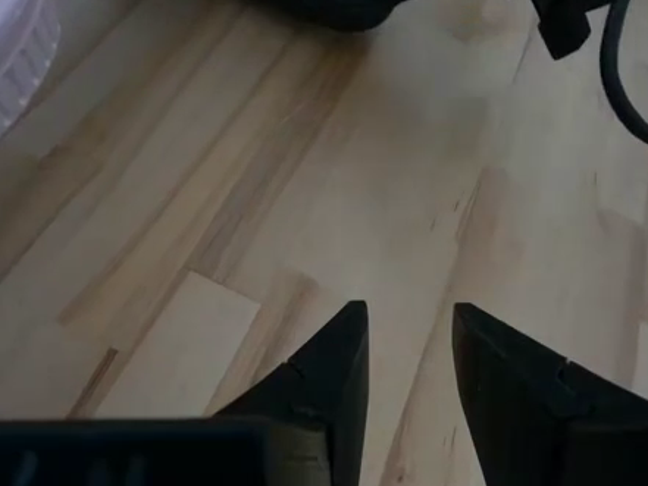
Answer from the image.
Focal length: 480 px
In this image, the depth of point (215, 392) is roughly 9.4 inches.
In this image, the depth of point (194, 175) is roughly 11.2 inches.
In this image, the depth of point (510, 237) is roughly 12.3 inches.
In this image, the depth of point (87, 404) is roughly 8.9 inches.
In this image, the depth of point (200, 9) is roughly 13.1 inches.
